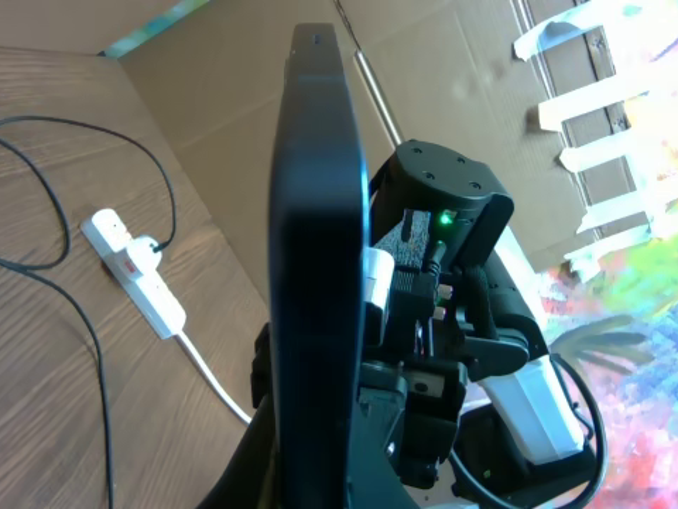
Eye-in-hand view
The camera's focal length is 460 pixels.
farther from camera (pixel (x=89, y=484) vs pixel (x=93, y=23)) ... pixel (x=93, y=23)
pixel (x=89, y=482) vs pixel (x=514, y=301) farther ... pixel (x=89, y=482)
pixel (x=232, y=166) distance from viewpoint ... 973 millimeters
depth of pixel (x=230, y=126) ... 946 millimeters
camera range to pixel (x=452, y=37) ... 877 millimeters
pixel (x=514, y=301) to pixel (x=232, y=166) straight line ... 795 millimeters
